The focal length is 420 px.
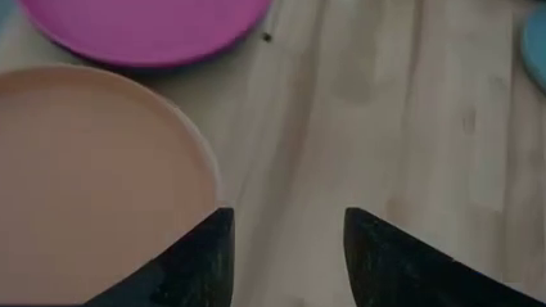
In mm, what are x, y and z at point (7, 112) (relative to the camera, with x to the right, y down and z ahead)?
(-175, -27, 266)

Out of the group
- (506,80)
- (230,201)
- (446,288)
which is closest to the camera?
(446,288)

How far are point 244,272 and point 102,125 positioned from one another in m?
0.210

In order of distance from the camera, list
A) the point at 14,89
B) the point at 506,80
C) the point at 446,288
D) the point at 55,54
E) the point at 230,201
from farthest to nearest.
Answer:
1. the point at 506,80
2. the point at 230,201
3. the point at 55,54
4. the point at 14,89
5. the point at 446,288

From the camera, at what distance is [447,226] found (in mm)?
473

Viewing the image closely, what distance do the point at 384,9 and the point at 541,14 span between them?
0.239 m

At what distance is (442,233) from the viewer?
0.469 m

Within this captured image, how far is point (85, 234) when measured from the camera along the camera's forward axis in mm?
271

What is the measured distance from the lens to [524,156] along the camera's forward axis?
52.6 cm

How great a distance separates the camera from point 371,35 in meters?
0.565

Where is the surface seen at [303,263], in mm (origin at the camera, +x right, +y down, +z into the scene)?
(31, 115, 432)

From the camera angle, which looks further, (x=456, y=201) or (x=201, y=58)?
(x=456, y=201)

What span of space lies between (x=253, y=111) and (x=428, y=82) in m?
0.235

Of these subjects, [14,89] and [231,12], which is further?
[231,12]

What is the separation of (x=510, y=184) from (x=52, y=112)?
1.633 ft

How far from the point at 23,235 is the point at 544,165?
565mm

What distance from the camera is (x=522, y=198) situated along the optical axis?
0.502 meters

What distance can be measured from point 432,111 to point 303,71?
0.170 meters

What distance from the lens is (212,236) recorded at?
0.282ft

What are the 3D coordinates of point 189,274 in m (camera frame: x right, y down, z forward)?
(-0.014, 0.020, 0.069)

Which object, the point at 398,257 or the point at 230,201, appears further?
the point at 230,201

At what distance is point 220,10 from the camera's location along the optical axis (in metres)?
0.334

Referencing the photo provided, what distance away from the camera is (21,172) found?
0.875 ft
